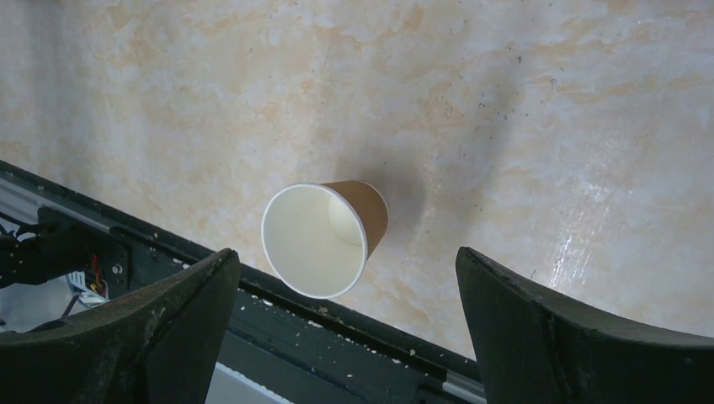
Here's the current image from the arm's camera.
**farther from camera: the point at <94, 371> than the point at <67, 155>? Yes or no?**
No.

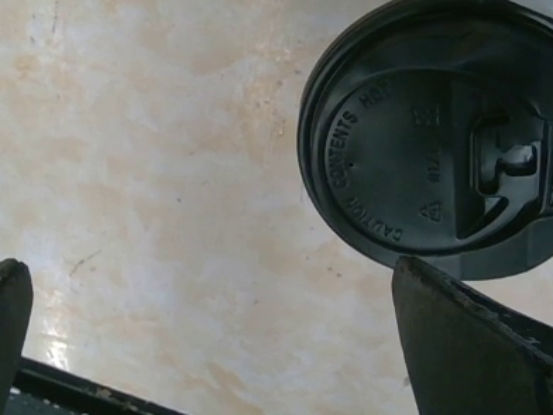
**farther from camera: the point at <130, 38> than the point at <361, 239>? Yes or no?**
Yes.

